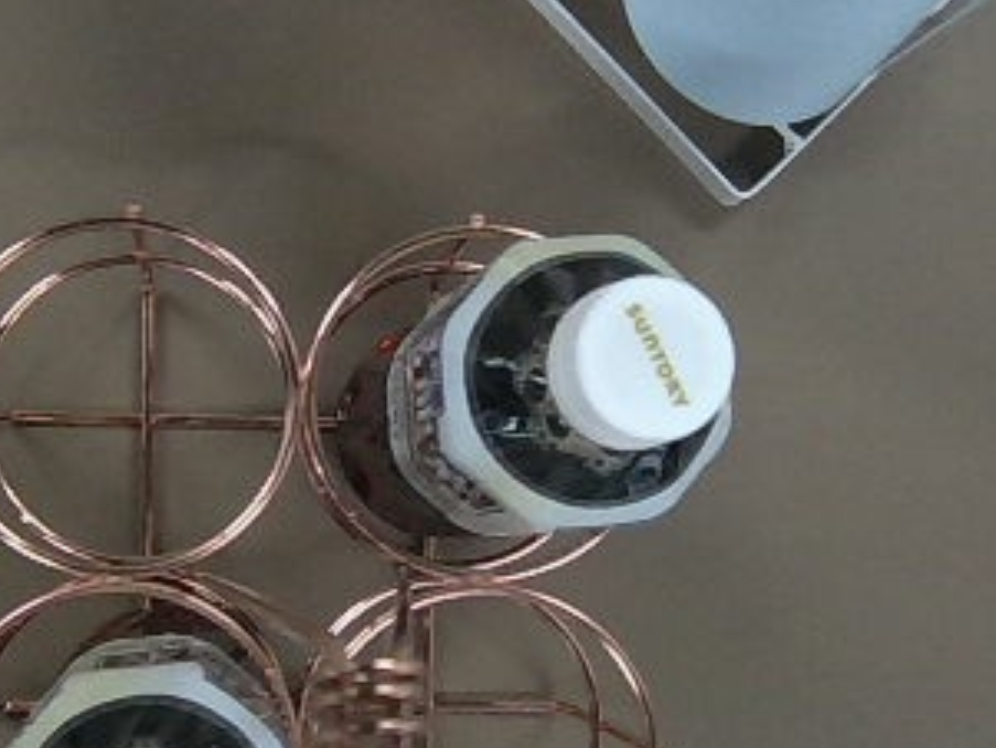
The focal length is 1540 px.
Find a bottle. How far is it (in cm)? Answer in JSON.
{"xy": [557, 398], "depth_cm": 29.7}
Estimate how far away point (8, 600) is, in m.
0.45
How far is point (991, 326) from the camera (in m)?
0.48
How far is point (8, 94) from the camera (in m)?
0.46
